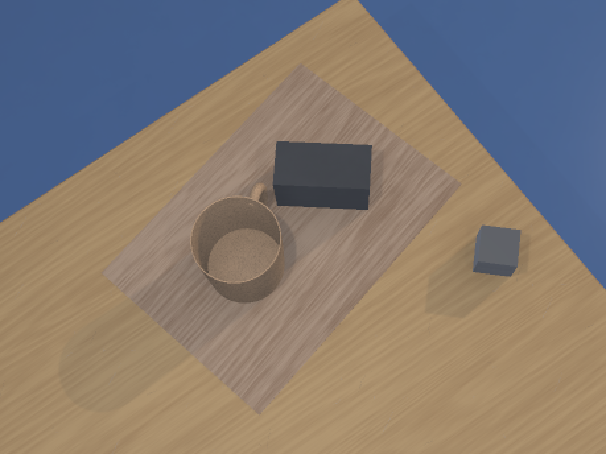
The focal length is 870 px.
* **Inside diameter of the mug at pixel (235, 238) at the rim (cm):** 8.2
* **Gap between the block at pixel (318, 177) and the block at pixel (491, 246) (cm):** 11.1
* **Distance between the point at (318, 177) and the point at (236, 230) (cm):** 10.8
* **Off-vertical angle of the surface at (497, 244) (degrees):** 90
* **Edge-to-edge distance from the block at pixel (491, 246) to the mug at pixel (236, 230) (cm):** 18.5
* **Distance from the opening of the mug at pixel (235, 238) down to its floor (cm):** 8.5
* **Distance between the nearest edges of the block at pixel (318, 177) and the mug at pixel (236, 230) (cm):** 0.6
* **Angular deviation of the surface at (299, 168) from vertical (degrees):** 90
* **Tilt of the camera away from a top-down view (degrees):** 19
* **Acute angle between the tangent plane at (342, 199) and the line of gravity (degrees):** 0
